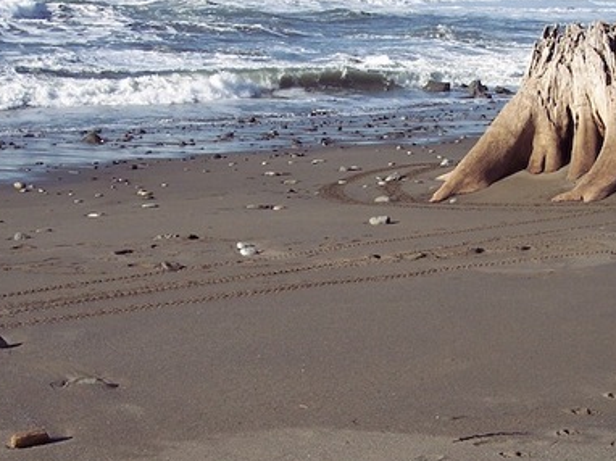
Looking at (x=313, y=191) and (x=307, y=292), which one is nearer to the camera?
(x=307, y=292)

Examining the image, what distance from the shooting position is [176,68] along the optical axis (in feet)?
67.8

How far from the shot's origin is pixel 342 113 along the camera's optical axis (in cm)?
1701

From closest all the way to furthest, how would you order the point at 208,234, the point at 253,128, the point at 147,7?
the point at 208,234
the point at 253,128
the point at 147,7

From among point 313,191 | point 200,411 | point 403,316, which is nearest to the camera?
point 200,411

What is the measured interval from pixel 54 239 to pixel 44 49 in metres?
15.1

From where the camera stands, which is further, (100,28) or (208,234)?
(100,28)

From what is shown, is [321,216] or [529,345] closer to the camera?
[529,345]

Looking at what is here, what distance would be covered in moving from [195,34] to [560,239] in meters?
20.5

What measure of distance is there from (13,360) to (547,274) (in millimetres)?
3136

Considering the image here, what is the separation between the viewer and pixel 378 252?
7566 mm

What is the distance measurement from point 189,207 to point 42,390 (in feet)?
15.7

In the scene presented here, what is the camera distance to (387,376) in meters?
4.98

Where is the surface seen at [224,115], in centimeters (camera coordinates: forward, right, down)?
(1679, -122, -169)

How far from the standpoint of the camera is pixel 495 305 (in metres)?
6.12

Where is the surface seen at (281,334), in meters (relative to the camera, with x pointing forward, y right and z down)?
(5.66, -0.13, 0.51)

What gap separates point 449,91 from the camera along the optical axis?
65.6 ft

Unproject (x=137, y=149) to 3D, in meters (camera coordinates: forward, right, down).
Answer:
(13.30, -1.97, -0.94)

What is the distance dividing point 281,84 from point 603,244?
43.3 feet

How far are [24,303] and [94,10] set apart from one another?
85.8 ft

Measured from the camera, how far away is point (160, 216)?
9.12 metres

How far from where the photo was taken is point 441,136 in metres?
14.2

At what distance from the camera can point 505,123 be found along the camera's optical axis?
994 cm
